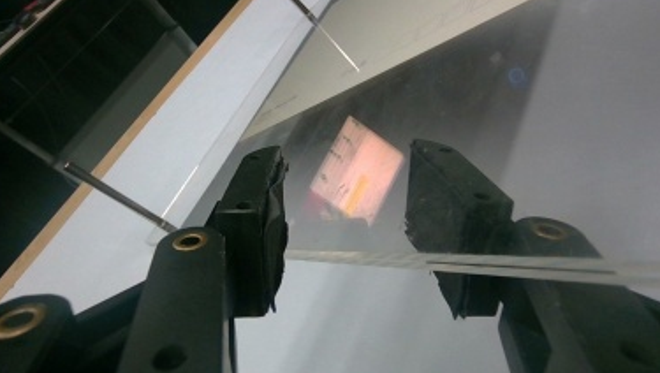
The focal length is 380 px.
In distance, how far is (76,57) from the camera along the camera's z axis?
147.8cm

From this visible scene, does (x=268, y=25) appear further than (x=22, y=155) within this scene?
No

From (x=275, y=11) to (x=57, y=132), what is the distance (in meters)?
1.433

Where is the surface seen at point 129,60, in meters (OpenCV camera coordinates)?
(-0.859, -0.538, 1.628)

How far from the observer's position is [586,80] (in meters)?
0.167

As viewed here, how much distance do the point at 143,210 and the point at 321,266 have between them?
0.560ft

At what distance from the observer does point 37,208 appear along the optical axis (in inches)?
55.94

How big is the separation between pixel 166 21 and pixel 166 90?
4.787ft

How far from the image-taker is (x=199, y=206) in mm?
253

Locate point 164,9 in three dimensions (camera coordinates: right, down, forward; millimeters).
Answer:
(-729, -778, 1683)

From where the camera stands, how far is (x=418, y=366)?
129 mm

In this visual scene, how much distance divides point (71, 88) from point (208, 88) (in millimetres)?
1447

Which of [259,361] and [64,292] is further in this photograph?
[64,292]

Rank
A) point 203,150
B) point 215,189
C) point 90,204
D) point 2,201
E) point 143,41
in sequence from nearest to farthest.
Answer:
point 215,189
point 203,150
point 90,204
point 2,201
point 143,41

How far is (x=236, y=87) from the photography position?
1.120ft

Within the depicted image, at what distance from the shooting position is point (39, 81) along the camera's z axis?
1.393 meters

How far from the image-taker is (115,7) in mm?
1560

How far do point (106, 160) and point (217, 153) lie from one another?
0.241 metres

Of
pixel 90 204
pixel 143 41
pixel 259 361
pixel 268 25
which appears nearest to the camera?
pixel 259 361

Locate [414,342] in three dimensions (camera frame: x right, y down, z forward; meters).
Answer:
(0.030, 0.056, 0.135)

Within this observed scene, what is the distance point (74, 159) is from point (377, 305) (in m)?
1.705

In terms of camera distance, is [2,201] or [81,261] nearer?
[81,261]

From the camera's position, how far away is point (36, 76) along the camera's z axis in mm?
1381
